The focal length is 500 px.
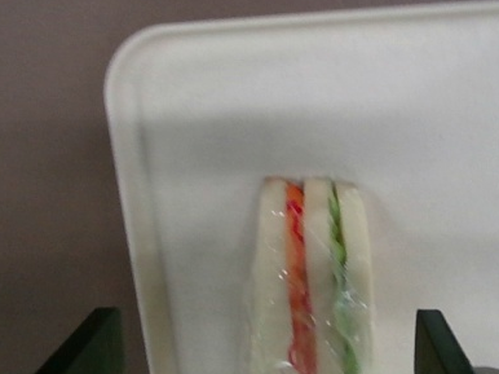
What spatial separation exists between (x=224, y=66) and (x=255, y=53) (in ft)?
0.05

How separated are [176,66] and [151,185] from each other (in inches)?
2.44

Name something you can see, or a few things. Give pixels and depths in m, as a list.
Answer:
- sandwich [313, 330]: 0.212 m

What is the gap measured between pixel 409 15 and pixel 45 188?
204 mm

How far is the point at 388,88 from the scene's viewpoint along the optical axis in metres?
0.22

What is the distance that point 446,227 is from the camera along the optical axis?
23.7 centimetres

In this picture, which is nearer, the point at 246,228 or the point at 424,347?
the point at 424,347

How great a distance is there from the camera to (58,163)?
0.27m

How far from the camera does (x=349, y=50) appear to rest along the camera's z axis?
0.22 meters

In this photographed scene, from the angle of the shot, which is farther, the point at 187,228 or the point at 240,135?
the point at 187,228

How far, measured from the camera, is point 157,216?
26.7 cm

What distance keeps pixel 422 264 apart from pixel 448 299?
0.078ft

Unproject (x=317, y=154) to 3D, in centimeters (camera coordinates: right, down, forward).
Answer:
(3.3, -1.6, 24.0)

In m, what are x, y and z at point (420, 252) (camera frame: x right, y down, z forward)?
(0.085, 0.033, 0.244)

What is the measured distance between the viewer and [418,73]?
0.22 metres

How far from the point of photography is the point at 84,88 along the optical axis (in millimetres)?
258

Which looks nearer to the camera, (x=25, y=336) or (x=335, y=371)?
(x=335, y=371)

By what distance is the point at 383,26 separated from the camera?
0.22m
